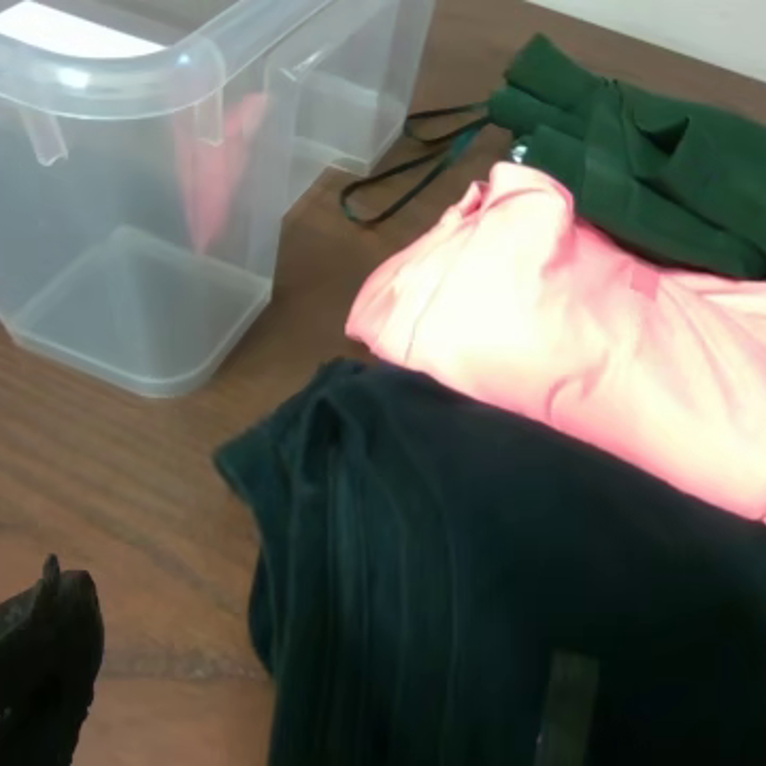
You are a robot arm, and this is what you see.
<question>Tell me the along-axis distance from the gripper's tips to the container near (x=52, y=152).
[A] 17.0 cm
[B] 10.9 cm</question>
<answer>[B] 10.9 cm</answer>
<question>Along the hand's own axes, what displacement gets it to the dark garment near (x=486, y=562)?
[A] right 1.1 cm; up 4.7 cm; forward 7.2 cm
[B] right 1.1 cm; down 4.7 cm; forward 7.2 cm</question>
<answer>[B] right 1.1 cm; down 4.7 cm; forward 7.2 cm</answer>
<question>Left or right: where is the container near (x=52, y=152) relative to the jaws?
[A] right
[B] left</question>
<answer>[B] left</answer>
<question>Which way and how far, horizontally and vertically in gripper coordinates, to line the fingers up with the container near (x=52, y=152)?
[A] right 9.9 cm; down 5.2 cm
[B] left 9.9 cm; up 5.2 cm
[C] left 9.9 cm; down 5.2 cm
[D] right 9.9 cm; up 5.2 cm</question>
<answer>[B] left 9.9 cm; up 5.2 cm</answer>
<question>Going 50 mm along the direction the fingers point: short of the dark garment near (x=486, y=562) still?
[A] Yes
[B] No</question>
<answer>[A] Yes</answer>
